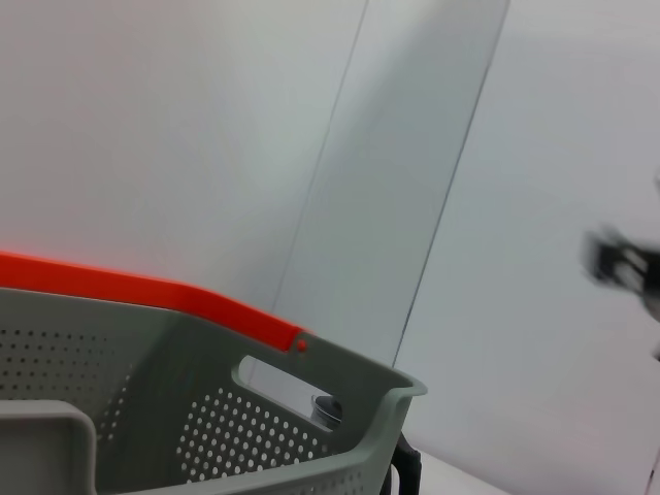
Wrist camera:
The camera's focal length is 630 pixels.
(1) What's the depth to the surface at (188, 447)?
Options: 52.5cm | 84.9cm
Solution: 52.5cm
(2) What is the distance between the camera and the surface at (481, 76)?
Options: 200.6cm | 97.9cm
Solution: 97.9cm
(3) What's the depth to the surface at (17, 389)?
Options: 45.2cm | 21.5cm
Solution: 45.2cm
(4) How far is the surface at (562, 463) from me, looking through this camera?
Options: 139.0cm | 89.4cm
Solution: 89.4cm
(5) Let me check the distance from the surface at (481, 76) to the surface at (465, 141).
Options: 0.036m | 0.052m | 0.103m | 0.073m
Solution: 0.103m
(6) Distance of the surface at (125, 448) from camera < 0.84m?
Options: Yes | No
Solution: Yes
